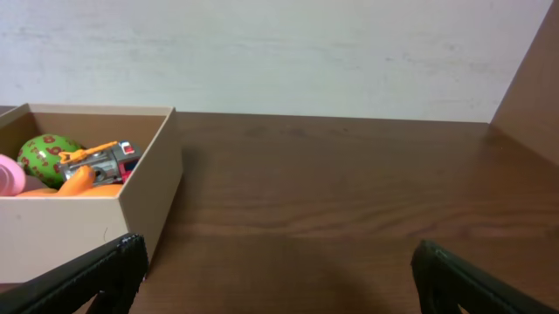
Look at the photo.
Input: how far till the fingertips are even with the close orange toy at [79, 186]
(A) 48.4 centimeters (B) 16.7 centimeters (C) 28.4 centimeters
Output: (B)
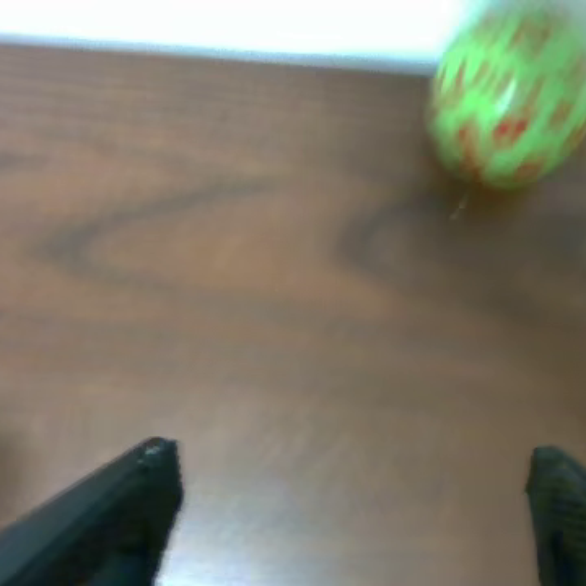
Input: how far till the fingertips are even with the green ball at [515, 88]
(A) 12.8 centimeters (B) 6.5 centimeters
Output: (A)
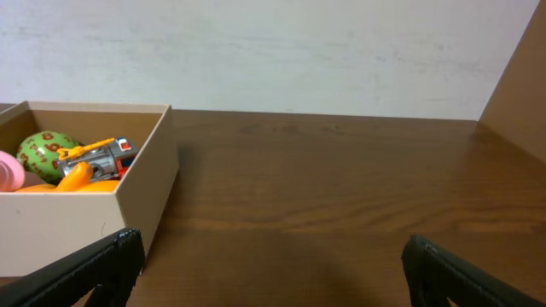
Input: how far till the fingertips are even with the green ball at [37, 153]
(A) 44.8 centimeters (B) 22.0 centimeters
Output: (B)
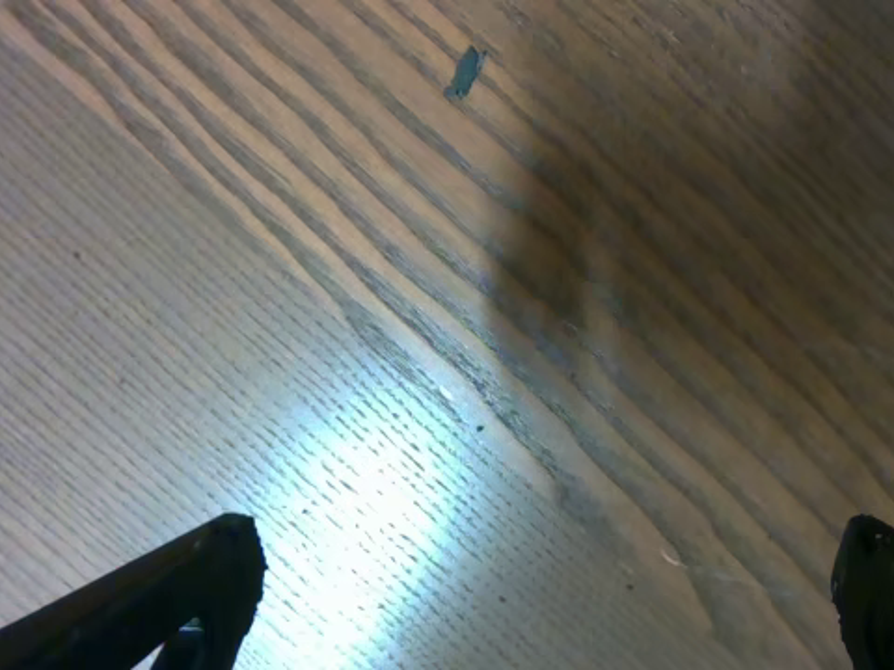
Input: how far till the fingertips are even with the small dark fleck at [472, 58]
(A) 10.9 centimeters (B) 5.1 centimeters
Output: (A)
